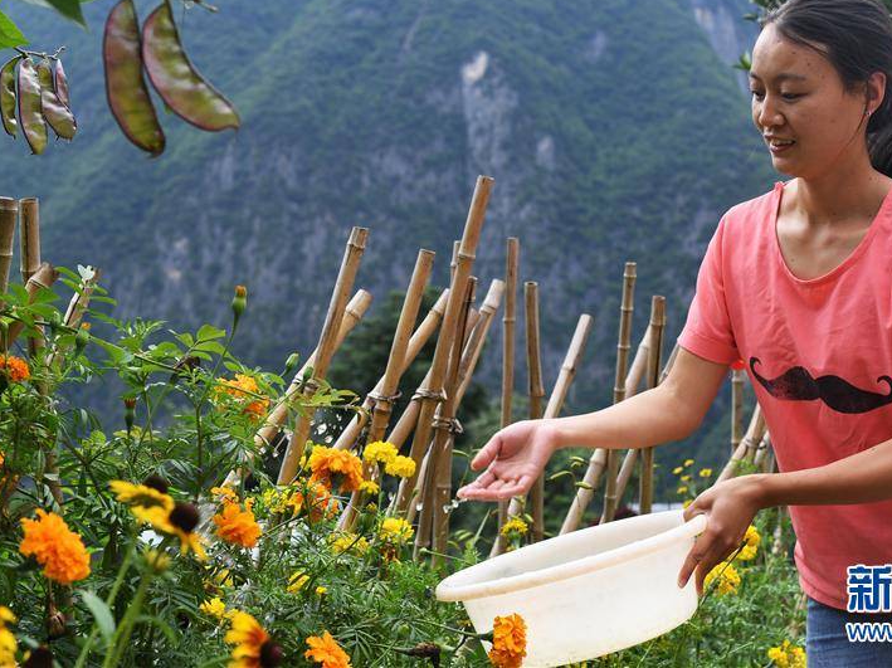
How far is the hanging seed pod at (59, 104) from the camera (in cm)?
93.5
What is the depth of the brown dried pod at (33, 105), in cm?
92.3
